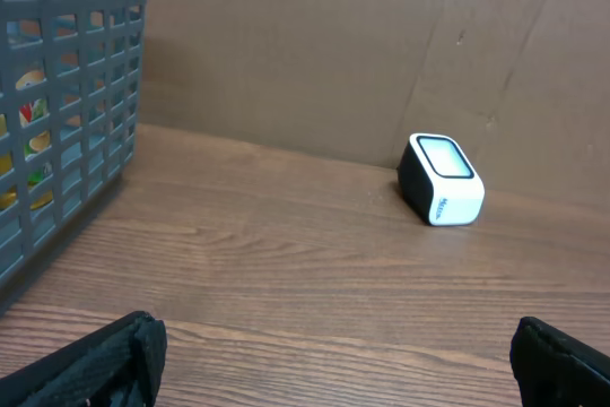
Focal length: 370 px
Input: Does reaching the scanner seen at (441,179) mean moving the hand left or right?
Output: Right, I think.
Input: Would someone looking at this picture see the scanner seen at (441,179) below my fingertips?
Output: No.
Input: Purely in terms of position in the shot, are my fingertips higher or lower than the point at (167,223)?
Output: The fingertips are lower in the shot.
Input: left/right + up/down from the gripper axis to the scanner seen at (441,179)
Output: It's 0.142 m right and 0.112 m down.
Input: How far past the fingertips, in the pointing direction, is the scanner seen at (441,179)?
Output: About 0.380 m along the axis.
